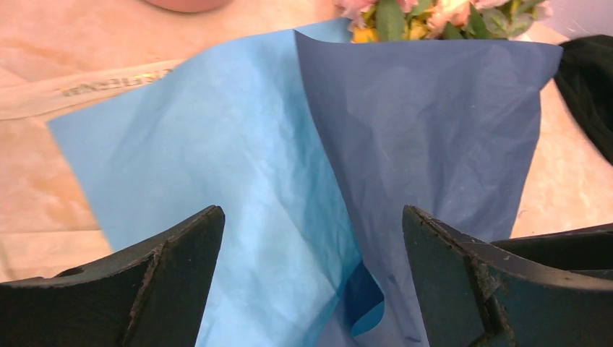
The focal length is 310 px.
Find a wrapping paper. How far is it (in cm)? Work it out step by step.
Pixel: (207, 139)
Opposite edges: (81, 183), (523, 183)
Apparent size = 523 - 81 = 442 px
Actual size ≈ 40.5 cm
Depth = focal length · actual size / apparent size = 310 · 40.5 / 442 = 28.4 cm
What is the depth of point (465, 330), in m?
0.09
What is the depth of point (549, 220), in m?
0.40
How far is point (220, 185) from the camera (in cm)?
27.8
